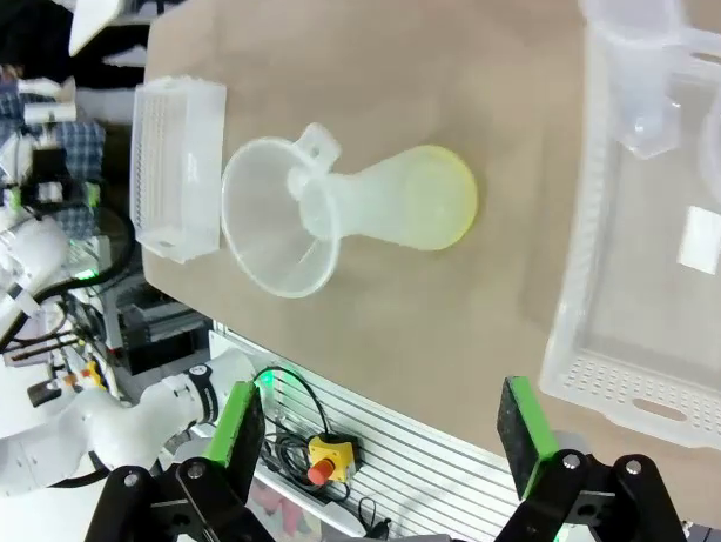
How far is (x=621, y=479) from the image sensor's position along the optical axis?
0.080 metres

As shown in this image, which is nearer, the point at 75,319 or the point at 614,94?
the point at 614,94

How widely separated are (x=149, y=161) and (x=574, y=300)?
2.369 feet

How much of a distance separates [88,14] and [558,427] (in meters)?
1.583

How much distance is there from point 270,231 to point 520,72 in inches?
10.53

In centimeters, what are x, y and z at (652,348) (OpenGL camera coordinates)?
(26.2, -6.8, -31.5)

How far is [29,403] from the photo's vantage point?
9.343ft

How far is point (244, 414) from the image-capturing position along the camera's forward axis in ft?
0.387

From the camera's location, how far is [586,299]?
345 millimetres

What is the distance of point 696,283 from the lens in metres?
0.283

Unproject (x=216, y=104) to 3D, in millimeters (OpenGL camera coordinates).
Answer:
(-218, 253, -587)

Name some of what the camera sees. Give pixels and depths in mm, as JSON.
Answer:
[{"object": "flask", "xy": [391, 202], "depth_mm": 312}, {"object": "solution", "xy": [453, 198], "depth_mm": 373}]

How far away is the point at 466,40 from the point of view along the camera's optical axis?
37.0 centimetres

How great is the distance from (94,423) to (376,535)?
0.551 m

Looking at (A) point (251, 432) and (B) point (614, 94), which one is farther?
(B) point (614, 94)

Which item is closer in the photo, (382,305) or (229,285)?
(382,305)

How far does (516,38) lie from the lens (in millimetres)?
340

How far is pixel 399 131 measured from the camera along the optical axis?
43.6 cm
